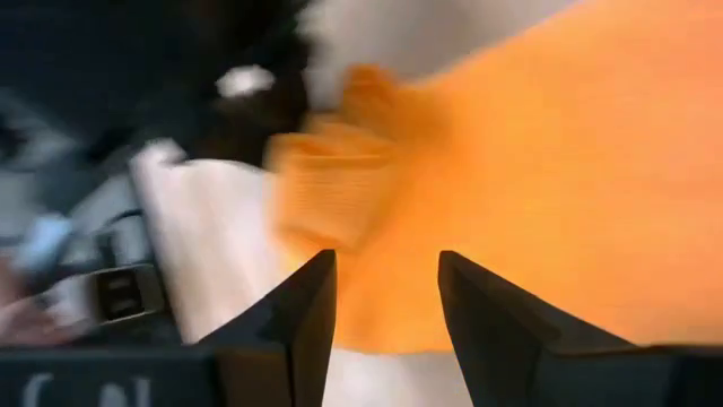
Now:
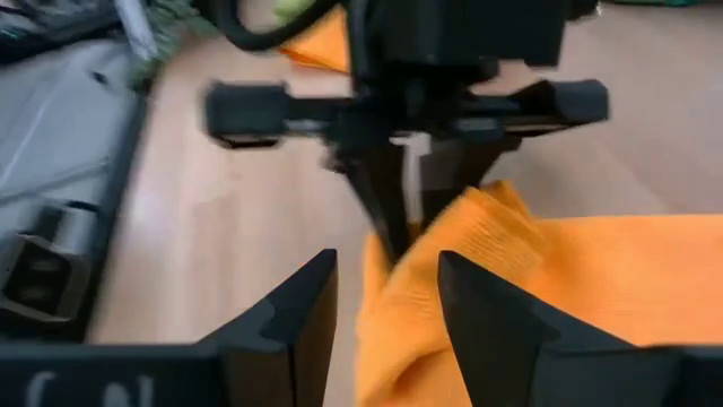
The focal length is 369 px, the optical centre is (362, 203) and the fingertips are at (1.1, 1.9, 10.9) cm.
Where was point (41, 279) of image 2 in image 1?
[120, 294]
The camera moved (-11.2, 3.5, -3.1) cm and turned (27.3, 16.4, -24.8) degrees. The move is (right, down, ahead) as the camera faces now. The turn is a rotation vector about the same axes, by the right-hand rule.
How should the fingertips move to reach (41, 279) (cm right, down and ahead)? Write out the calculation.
In image 1: (120, 294)
Lens distortion: small
With the camera's turn undone = (120, 294) rotated by (-27.3, -16.4, 24.8) degrees = (-241, 365)
Parallax in x = -241 - 41 = -282 px
Pixels from centre = -241 - 362 = -603 px
Depth = (focal length * move right - pixels from centre * move ahead) / parallax = (369 * (-11.2) - (-603) * (-3.1)) / (-282) = (-4132.8 - 1869.3) / (-282) = -6002.1 / (-282) = 21.3 cm
Right of the camera: about -18.8 cm
Down from the camera: about 4.5 cm
Offset = (right, down, depth) - fingertips = (-18.8, 4.5, 21.3) - (1.1, 1.9, 10.9) = (-19.9, 2.6, 10.4) cm
Between the fingers? no
